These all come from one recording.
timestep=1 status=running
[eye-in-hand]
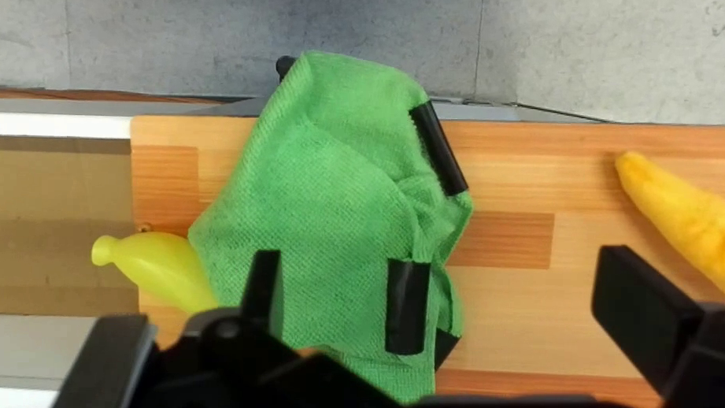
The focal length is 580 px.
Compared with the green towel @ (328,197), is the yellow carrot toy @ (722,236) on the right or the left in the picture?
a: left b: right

b

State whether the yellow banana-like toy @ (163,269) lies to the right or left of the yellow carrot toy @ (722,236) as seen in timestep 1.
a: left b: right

a

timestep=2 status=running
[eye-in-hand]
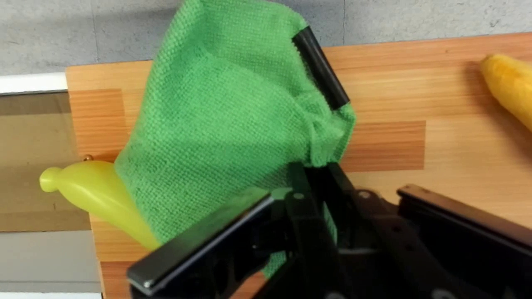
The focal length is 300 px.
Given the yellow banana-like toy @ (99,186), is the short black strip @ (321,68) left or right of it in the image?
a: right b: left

a

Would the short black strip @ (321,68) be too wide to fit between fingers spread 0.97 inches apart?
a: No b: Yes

a

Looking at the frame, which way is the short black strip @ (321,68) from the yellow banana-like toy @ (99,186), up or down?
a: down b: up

b

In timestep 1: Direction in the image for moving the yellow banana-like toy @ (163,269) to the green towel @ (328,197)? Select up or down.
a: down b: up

b

